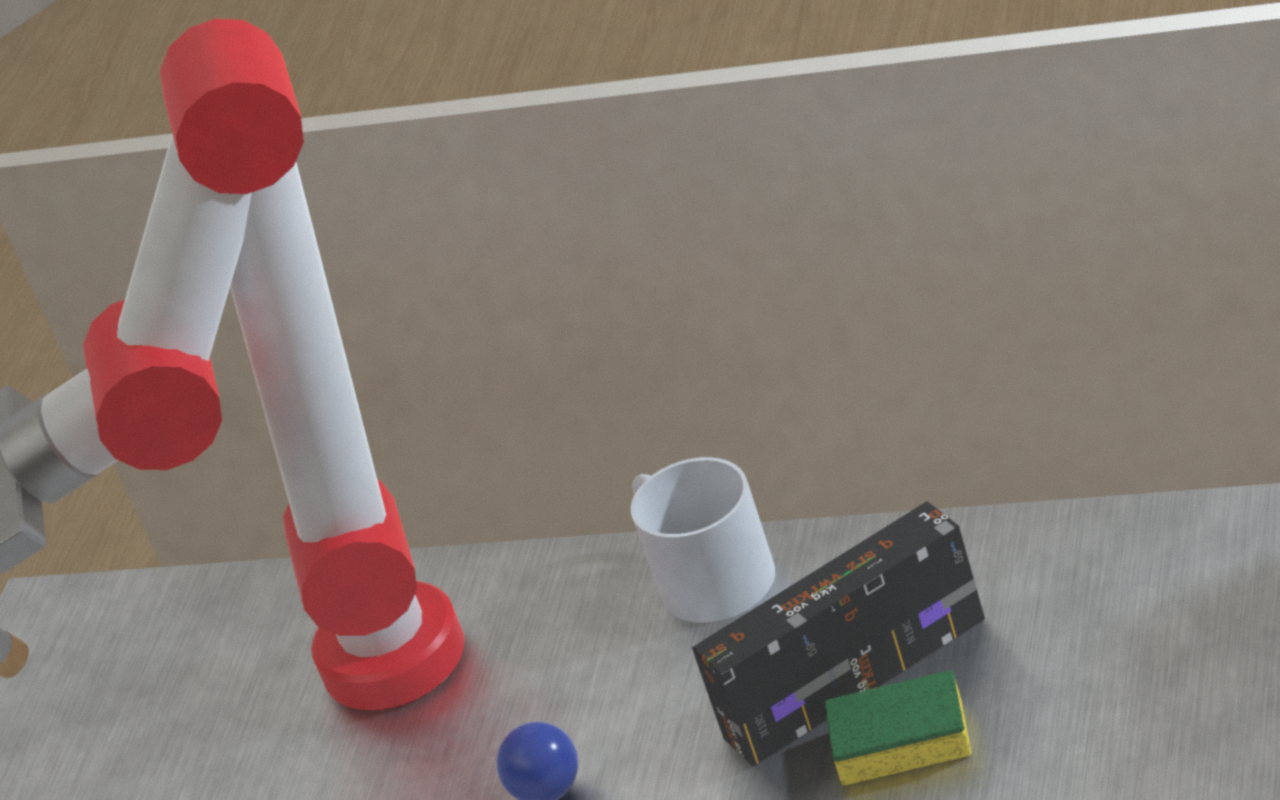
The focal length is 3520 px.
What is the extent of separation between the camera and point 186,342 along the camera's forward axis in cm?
232.5

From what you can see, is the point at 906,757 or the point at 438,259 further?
the point at 438,259

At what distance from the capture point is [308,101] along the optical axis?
509.8 centimetres

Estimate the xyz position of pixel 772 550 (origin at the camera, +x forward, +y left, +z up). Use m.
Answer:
(2.576, -0.097, -0.110)

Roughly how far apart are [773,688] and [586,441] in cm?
55.5

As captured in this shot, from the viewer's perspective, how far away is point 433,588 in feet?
8.50

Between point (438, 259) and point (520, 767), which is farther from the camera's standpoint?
point (438, 259)

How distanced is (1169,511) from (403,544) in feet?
1.78

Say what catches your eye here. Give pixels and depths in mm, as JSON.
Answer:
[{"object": "mug", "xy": [702, 539], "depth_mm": 2486}, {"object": "sponge", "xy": [897, 727], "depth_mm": 2351}]

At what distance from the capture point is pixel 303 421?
95.33 inches

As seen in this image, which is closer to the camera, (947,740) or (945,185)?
(947,740)

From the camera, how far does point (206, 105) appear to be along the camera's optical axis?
2255 mm

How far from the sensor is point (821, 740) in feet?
7.89

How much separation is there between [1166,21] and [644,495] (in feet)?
1.67

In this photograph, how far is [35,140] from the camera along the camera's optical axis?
5.22 meters

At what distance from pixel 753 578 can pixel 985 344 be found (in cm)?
33.7

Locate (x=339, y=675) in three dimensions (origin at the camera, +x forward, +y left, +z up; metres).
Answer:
(2.544, 0.217, -0.199)

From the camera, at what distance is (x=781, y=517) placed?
290.5 cm
